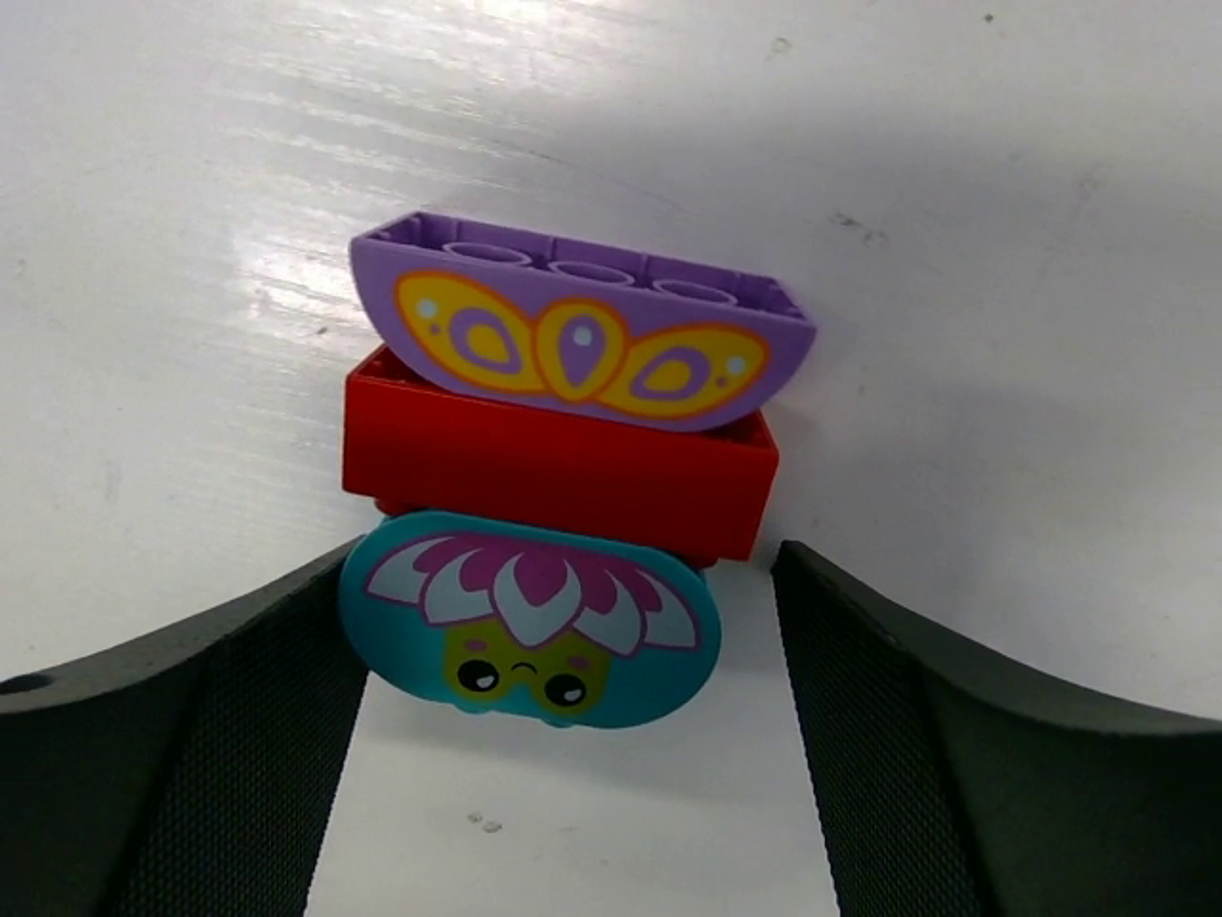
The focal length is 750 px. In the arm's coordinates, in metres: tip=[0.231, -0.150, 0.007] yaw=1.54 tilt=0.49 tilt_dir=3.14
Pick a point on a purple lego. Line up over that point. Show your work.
Purple lego: at (520, 316)
Where the gripper would land: (578, 552)
Error right in the image ≈ -0.006 m
Error up in the image ≈ 0.054 m
Image right, in the arm's axes = (cos(yaw), sin(yaw)) = (cos(1.54), sin(1.54)) = (0.031, 1.000)
Image up, in the arm's axes = (-sin(yaw), cos(yaw)) = (-1.000, 0.031)
Move = error right × image right + error up × image up = -0.006 × (0.031, 1.000) + 0.054 × (-1.000, 0.031) = (-0.054, -0.004) m
Target = tip + move = (0.231, -0.150) + (-0.054, -0.004) = (0.177, -0.154) m
Length of the move = √((-0.054)² + (-0.004)²) = 0.054 m
Lined up before moving (within 0.02 m)? 0.054 ≥ 0.02, so no
